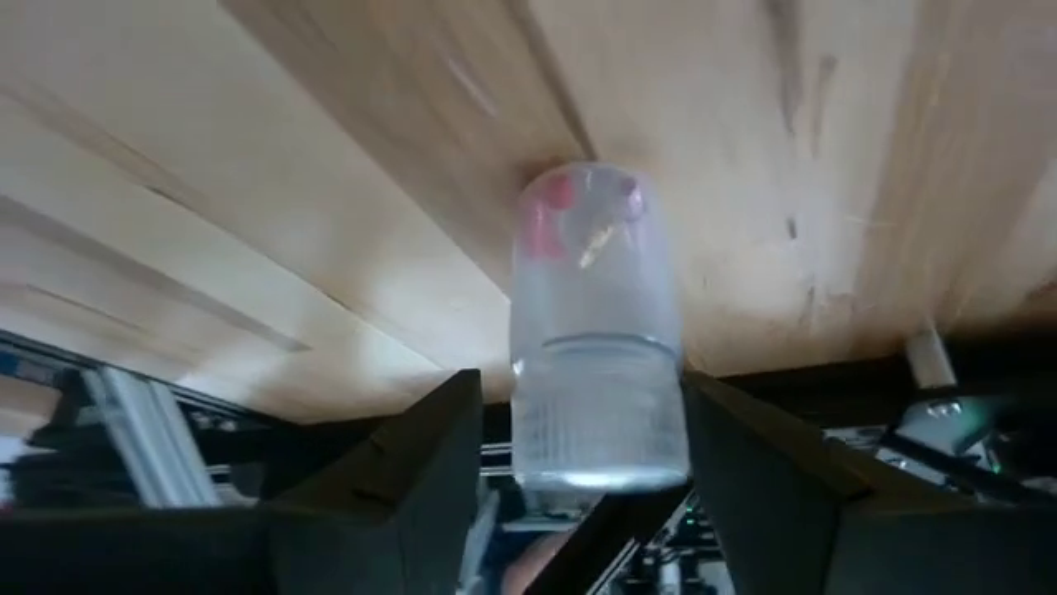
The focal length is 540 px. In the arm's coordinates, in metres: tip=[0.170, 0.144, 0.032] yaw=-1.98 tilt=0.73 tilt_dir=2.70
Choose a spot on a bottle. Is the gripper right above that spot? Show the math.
Bottle: pixel (597, 324)
Where the gripper would land: (588, 389)
Offset right in the picture: about 0.001 m
Offset up in the picture: about 0.010 m
Picture right, in the arm's axes = (cos(yaw), sin(yaw)) = (cos(-1.98), sin(-1.98)) = (-0.398, -0.917)
Picture up, in the arm's axes = (-sin(yaw), cos(yaw)) = (0.917, -0.398)
Move = offset right * picture right + offset up * picture up = 0.001 * (-0.398, -0.917) + 0.010 * (0.917, -0.398) = (0.009, -0.005) m
Target = tip + move = (0.170, 0.144) + (0.009, -0.005) = (0.179, 0.139) m
Distance to move = sqrt(0.009^2 + (-0.005)^2) = 0.010 m
Lined up (within 0.02 m)? 0.010 < 0.02, so yes
